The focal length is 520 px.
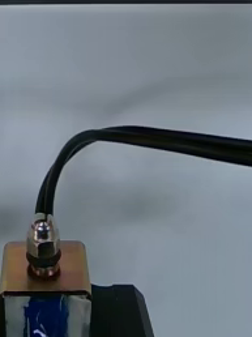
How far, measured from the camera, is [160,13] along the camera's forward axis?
0.319 feet

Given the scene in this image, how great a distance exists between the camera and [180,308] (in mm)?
145

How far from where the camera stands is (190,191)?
0.12 meters

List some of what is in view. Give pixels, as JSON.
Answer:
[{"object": "black cable", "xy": [204, 148]}]

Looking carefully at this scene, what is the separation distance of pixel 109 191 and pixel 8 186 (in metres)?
0.02

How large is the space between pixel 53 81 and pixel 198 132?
34mm

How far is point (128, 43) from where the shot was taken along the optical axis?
9.9 centimetres

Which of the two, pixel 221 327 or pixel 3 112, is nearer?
pixel 3 112

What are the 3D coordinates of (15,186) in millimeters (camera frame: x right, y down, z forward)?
(-24, 4, 112)

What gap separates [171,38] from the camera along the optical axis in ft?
0.33

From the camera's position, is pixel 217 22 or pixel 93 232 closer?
pixel 217 22

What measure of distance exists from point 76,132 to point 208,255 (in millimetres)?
50

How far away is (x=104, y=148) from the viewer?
112 mm

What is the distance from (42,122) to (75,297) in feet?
0.11

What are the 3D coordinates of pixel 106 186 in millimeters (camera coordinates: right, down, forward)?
(-4, 4, 117)

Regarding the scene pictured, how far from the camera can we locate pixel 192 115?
112 mm

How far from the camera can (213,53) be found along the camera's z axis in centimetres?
10.5
